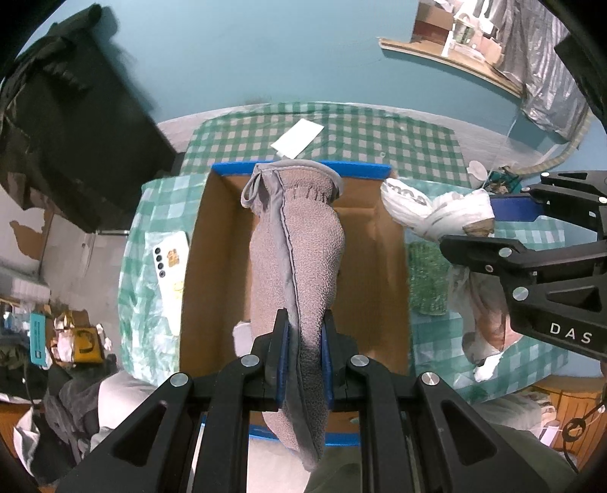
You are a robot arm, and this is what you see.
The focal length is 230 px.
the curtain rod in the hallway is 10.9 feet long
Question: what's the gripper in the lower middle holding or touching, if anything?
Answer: a fuzzy grey-brown fabric item with grey trim

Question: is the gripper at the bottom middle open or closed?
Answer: partly closed, around something

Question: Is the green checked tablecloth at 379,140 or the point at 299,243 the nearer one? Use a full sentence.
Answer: Comparing how far the green checked tablecloth at 379,140 and the point at 299,243 are from the camera, the nearer is the point at 299,243.

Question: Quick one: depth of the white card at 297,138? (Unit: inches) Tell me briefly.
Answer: The white card at 297,138 sits 32.1 inches from the camera.

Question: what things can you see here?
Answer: cardboard box, fuzzy grey-brown fabric item, checkered cloth, phone, white card, gripper arms

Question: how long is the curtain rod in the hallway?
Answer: 10.9 feet

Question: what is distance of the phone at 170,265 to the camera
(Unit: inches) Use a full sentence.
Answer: The distance from the camera to the phone at 170,265 is 13.5 inches.

